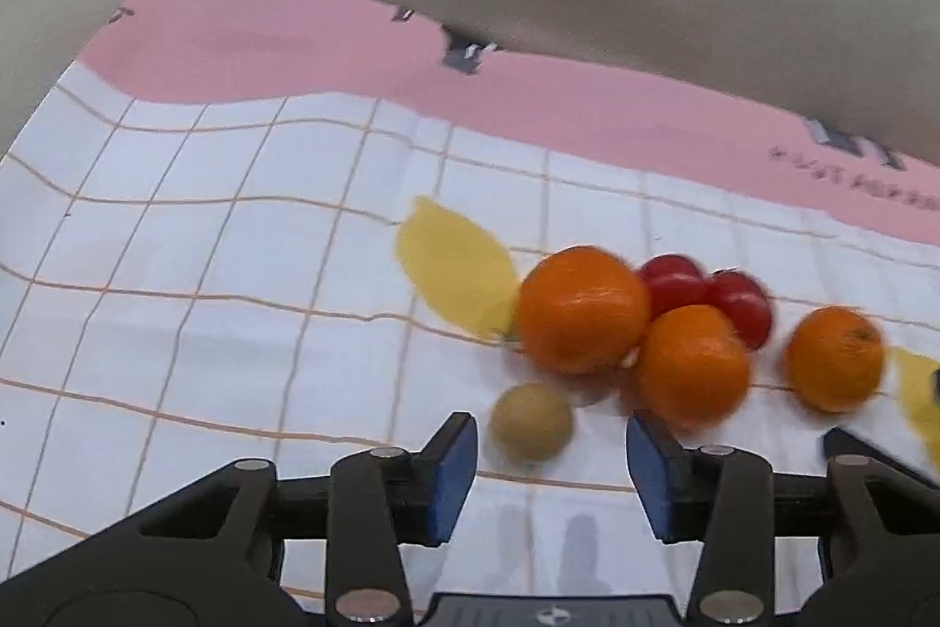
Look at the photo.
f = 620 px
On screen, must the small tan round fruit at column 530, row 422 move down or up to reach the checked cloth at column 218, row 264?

up

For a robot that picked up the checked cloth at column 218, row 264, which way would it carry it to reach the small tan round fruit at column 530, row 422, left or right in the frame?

right

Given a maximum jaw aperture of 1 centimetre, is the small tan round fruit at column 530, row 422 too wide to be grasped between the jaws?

yes

